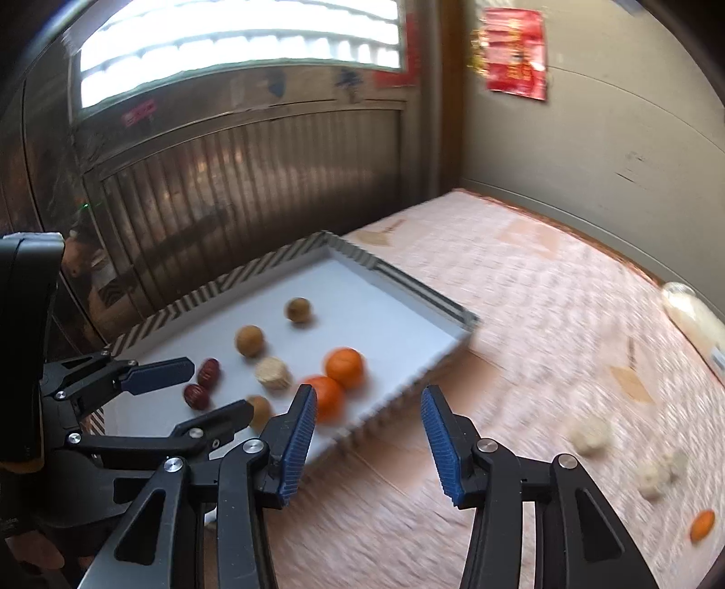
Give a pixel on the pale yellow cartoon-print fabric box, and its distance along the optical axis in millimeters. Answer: Pale yellow cartoon-print fabric box not found
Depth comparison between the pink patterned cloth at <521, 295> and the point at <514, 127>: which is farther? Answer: point at <514, 127>
